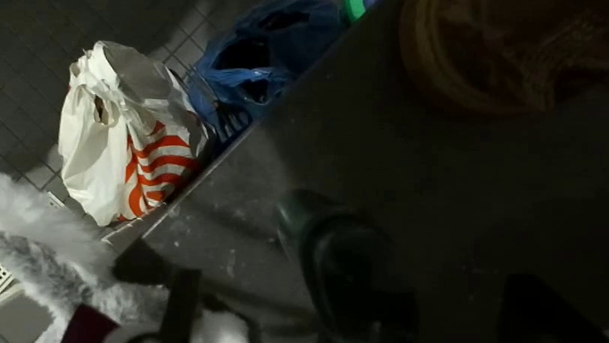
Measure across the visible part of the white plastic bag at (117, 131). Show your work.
Real size ≈ 30.0 cm
Edges: (64, 183), (175, 77)
Size in pixels = sqrt((175 - 64)^2 + (183 - 77)^2) = 153 px
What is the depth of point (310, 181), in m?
0.277
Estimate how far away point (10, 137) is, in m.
1.132
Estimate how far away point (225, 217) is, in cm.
27.8
